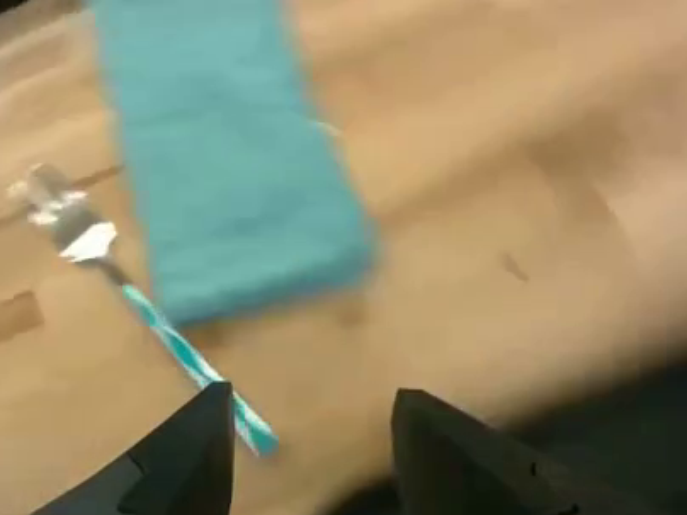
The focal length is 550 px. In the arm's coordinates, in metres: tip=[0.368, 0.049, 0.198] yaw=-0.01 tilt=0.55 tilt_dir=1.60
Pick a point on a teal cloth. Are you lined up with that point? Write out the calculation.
Teal cloth: at (261, 232)
Spot straight below the gripper: (291, 418)
Error right in the picture ≈ -0.017 m
Error up in the picture ≈ 0.106 m
Picture right, in the arm's axes = (cos(yaw), sin(yaw)) = (cos(-0.01), sin(-0.01)) = (1.000, -0.010)
Picture up, in the arm's axes = (-sin(yaw), cos(yaw)) = (0.010, 1.000)
Move = error right × picture right + error up × picture up = -0.017 × (1.000, -0.010) + 0.106 × (0.010, 1.000) = (-0.016, 0.106) m
Target = tip + move = (0.368, 0.049) + (-0.016, 0.106) = (0.352, 0.155) m
Distance to move = √((-0.016)² + 0.106²) = 0.107 m
Lined up (within 0.02 m)? 0.107 ≥ 0.02, so no
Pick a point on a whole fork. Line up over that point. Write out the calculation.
Whole fork: at (82, 232)
Spot straight below the gripper: (291, 418)
Error right in the picture ≈ -0.124 m
Error up in the picture ≈ 0.111 m
Picture right, in the arm's axes = (cos(yaw), sin(yaw)) = (cos(-0.01), sin(-0.01)) = (1.000, -0.010)
Picture up, in the arm's axes = (-sin(yaw), cos(yaw)) = (0.010, 1.000)
Move = error right × picture right + error up × picture up = -0.124 × (1.000, -0.010) + 0.111 × (0.010, 1.000) = (-0.123, 0.112) m
Target = tip + move = (0.368, 0.049) + (-0.123, 0.112) = (0.245, 0.161) m
Distance to move = √((-0.123)² + 0.112²) = 0.166 m
Already lined up (within 0.02 m)? 0.166 ≥ 0.02, so no
